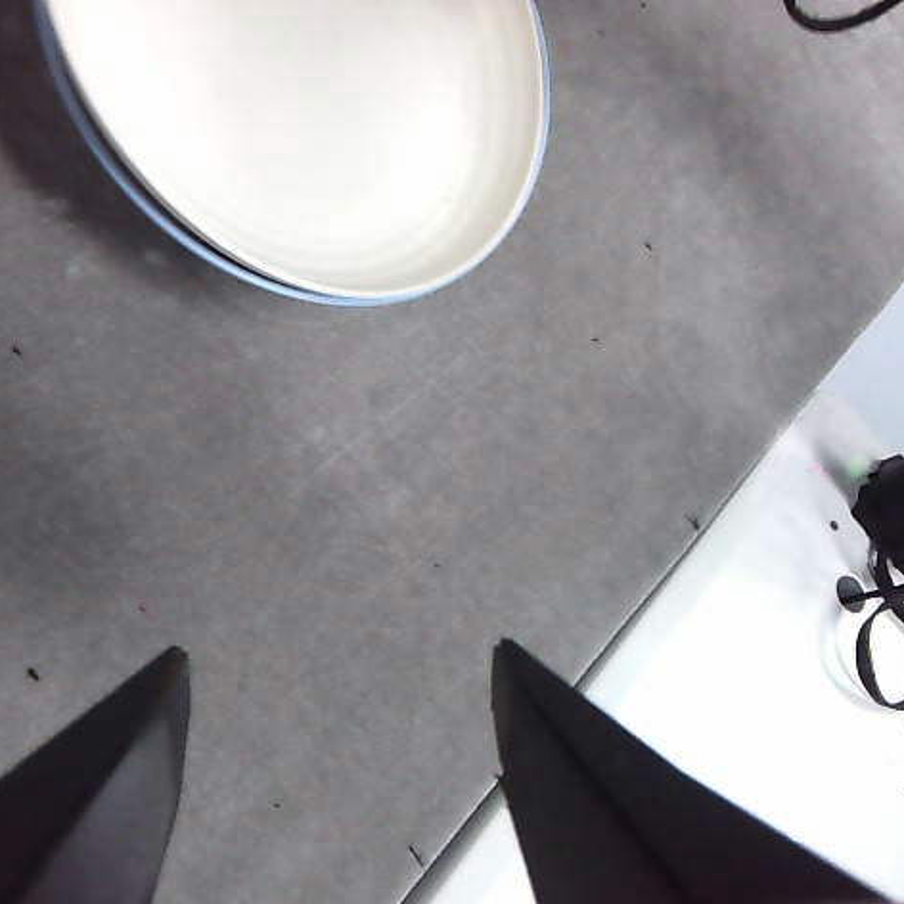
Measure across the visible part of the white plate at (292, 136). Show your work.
Real span: about 18.6 cm
Opposite edges: (94, 153), (542, 153)
Span in the image = 542 - 94 = 448 px
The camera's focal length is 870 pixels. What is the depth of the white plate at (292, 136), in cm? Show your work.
Depth = focal length * real span / span in the image = 870 * 18.6 / 448 = 36.1 cm
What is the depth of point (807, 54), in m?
0.621
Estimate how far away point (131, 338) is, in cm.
35.3
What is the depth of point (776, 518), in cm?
46.8
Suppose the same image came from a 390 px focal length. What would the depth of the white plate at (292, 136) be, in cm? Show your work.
Depth = focal length * real span / span in the image = 390 * 18.6 / 448 = 16.2 cm
